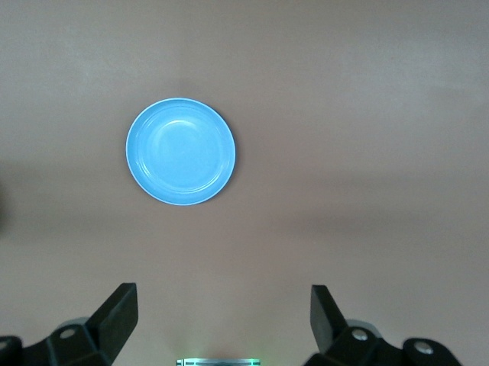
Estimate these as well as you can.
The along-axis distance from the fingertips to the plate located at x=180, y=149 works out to 40.2 centimeters.
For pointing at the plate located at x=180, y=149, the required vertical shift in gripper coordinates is up.
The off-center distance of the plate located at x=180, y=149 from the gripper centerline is 10.8 centimeters to the left.
